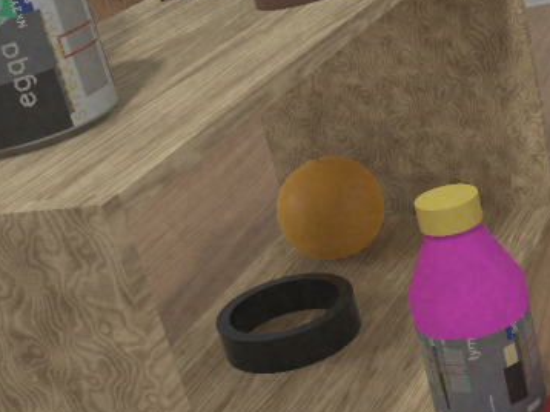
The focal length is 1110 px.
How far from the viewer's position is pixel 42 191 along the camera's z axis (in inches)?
15.54

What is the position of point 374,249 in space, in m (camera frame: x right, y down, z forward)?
(0.076, 0.033, 0.847)

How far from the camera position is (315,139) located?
900 mm

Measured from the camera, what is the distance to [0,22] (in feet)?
1.420

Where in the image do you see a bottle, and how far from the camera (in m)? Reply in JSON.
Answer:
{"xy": [475, 331], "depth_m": 0.511}

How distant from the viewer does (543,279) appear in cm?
74.9

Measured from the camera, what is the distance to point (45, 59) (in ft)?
1.452

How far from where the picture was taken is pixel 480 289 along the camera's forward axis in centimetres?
50.8

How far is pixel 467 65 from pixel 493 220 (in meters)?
0.118

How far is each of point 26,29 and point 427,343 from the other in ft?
0.770

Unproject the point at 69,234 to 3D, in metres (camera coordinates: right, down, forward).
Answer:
(-0.068, 0.009, 0.370)

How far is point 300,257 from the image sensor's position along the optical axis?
871 mm

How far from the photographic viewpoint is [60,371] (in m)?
0.401
